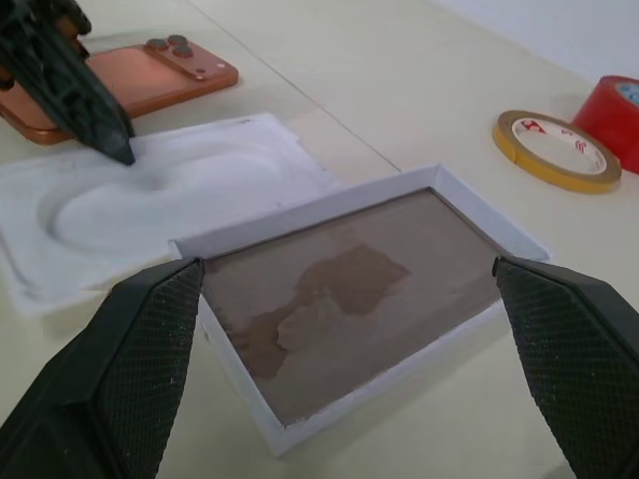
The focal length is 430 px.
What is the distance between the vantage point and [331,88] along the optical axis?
38.8 cm

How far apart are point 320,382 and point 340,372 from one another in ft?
0.034

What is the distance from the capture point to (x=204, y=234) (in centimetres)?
20.7

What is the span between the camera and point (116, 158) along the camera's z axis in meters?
0.235

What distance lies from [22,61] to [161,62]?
0.150 m

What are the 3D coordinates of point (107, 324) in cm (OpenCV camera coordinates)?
(-3.3, 1.3, 6.5)

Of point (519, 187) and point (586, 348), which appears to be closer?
point (586, 348)

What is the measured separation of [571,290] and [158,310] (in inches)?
2.87

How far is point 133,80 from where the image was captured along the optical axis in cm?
30.6

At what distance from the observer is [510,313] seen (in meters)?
0.097

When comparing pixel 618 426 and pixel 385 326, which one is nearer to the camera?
pixel 618 426

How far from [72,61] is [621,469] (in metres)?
0.246

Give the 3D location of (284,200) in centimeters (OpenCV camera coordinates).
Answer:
(-2.1, -2.3, 25.3)

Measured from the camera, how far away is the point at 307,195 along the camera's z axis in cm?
26.1

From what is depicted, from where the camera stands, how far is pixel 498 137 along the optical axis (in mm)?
368

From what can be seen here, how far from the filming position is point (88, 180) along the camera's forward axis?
23.0 cm

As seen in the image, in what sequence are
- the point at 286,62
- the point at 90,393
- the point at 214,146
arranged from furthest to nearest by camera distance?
the point at 286,62, the point at 214,146, the point at 90,393

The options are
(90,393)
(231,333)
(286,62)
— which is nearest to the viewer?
(90,393)

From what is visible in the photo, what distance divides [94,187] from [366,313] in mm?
160

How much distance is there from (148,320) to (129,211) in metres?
0.168

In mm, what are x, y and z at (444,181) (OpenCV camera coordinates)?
(87, -40, 296)

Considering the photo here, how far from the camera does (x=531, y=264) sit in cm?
9.2

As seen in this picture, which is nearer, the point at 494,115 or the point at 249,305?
the point at 249,305
